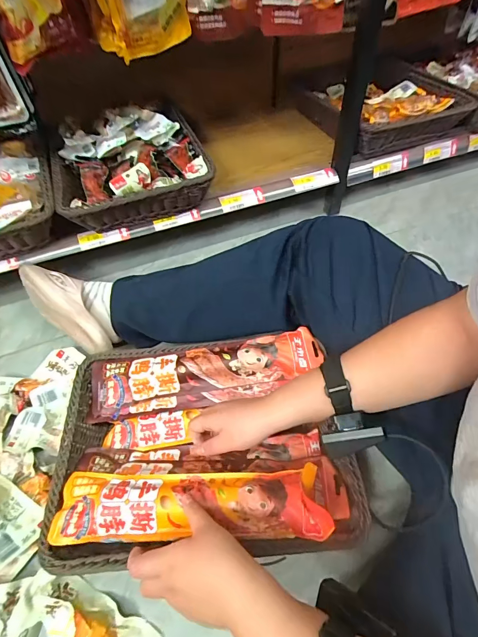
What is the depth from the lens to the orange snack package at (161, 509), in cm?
41.0
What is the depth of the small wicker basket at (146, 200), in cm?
71.0
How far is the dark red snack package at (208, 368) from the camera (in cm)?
54.6
